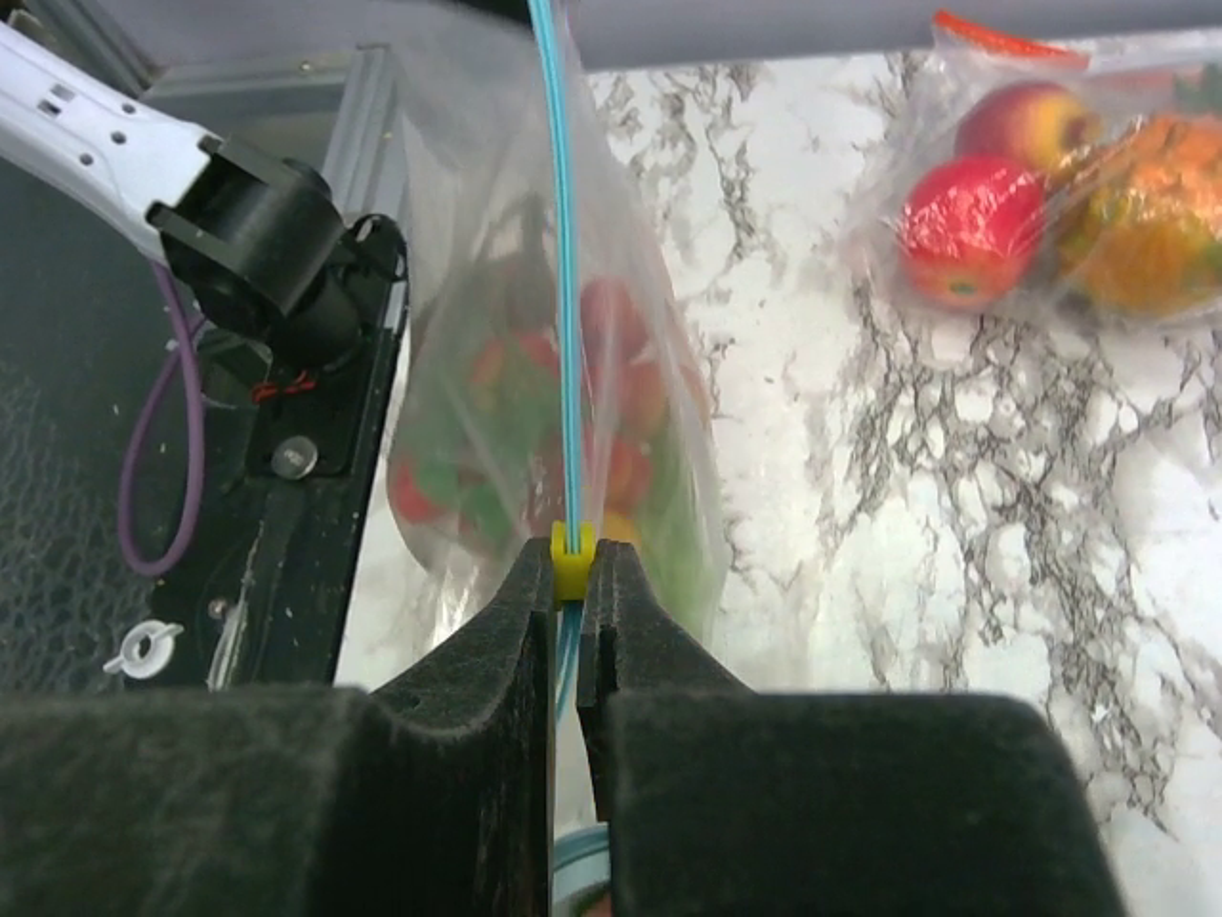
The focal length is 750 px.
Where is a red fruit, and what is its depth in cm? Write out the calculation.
Position in the image: (974, 214)
Edge pixels: (908, 199), (1032, 261)
Size in the image = √((1032 − 908)² + (261 − 199)²) = 139 px
Real size ≈ 7.4 cm
Depth = focal length × real size / size in the image = 750 × 7.4 / 139 = 39.9 cm
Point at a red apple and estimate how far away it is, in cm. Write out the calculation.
Position in the image: (1033, 125)
Edge pixels: (972, 111), (1092, 139)
Size in the image = √((1092 − 972)² + (139 − 111)²) = 123 px
Real size ≈ 6.8 cm
Depth = focal length × real size / size in the image = 750 × 6.8 / 123 = 41.5 cm
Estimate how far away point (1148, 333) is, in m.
0.43
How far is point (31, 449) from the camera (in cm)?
50.9
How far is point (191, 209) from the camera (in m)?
0.38
